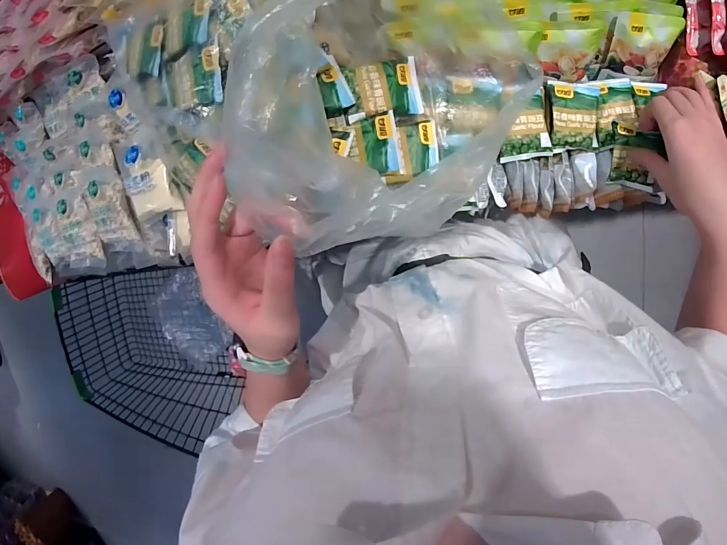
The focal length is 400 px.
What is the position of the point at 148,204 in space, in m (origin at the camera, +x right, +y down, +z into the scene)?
(-0.244, -0.074, 0.398)

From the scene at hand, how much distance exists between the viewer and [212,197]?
0.672ft

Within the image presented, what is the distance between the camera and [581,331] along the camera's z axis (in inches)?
9.07

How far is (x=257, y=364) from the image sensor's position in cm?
30.4

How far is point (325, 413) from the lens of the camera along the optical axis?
0.804 feet

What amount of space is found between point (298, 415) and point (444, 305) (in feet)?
0.451

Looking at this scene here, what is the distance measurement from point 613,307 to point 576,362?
99mm

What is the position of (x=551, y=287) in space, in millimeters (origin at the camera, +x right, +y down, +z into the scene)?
(168, 14, 332)

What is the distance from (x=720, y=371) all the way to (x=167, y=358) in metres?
1.309

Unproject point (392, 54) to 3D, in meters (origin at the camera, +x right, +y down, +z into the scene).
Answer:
(0.020, -0.199, 0.327)

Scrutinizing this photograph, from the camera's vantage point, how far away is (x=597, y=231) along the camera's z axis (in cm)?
119.6

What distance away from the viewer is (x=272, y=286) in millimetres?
245

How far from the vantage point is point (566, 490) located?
15.2 centimetres

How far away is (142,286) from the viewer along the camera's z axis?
1.090m

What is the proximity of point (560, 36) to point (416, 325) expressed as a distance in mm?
283

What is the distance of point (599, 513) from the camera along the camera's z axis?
0.453 feet
